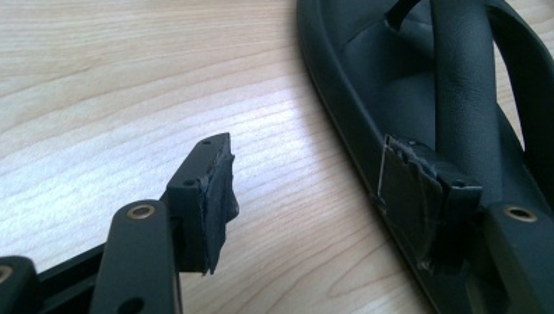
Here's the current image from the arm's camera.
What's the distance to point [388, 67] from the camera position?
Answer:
That's 0.177 m.
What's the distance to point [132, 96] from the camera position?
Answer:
That's 0.135 m.
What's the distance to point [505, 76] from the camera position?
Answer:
That's 0.245 m.
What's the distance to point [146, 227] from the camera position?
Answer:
That's 0.064 m.
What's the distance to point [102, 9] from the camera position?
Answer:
That's 0.144 m.
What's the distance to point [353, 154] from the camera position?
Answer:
That's 0.151 m.
